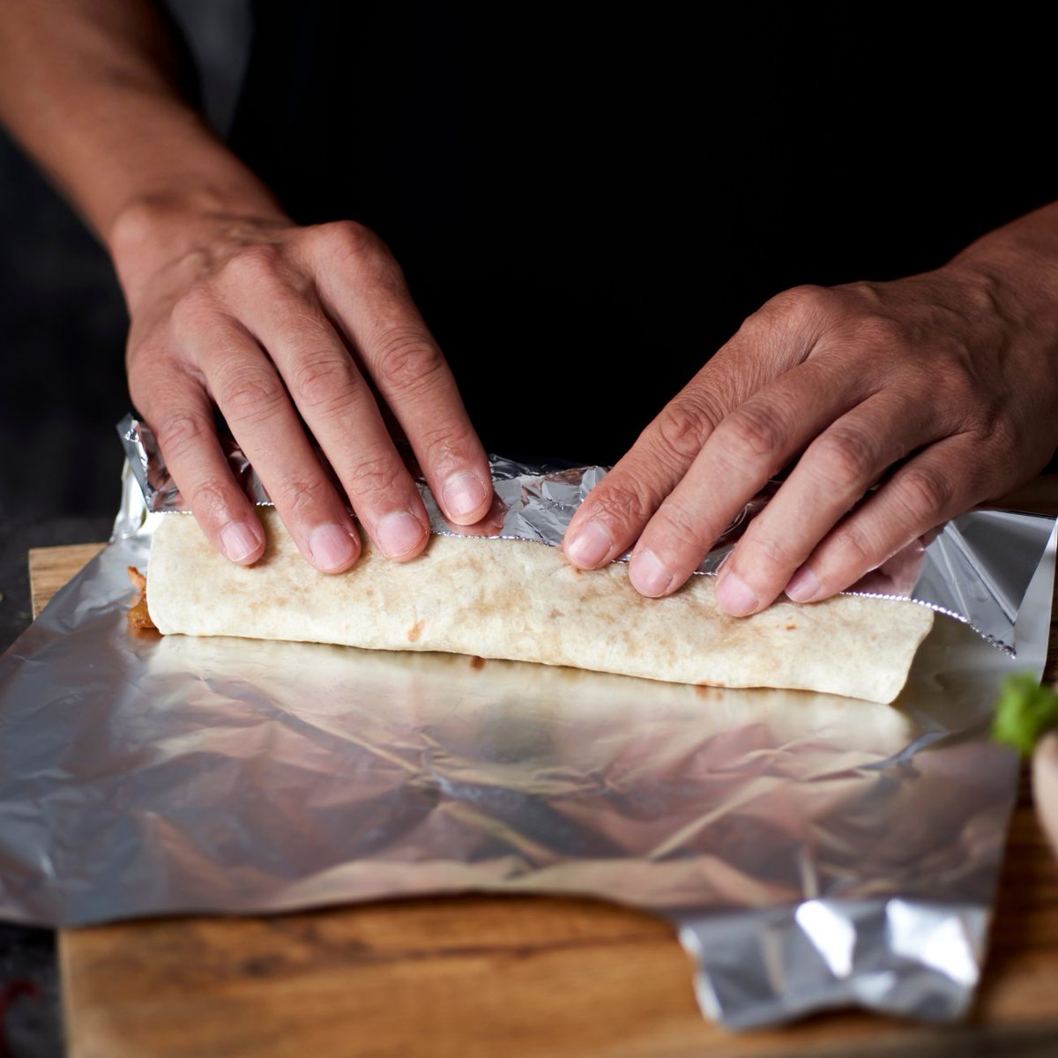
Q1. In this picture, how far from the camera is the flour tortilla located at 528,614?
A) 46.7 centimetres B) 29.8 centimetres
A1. A

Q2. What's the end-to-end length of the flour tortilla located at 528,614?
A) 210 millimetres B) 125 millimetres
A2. A

